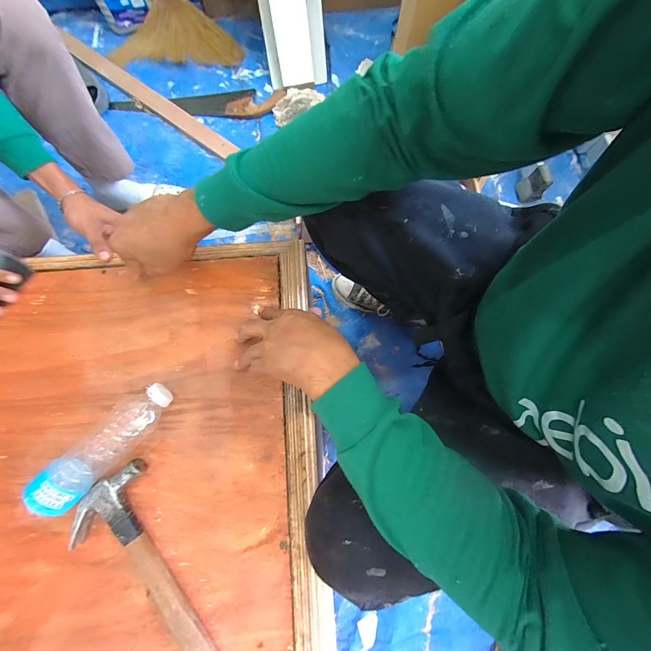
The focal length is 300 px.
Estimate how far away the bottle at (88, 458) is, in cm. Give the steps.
Endpoints: (30, 512), (167, 388)
Actual span ≈ 23.3 cm
Span in the image = √((167 - 30)² + (512 - 388)²) = 185 px
Distance from the camera = focal length × actual span / span in the image = 300 × 23.3 / 185 = 37.8 cm
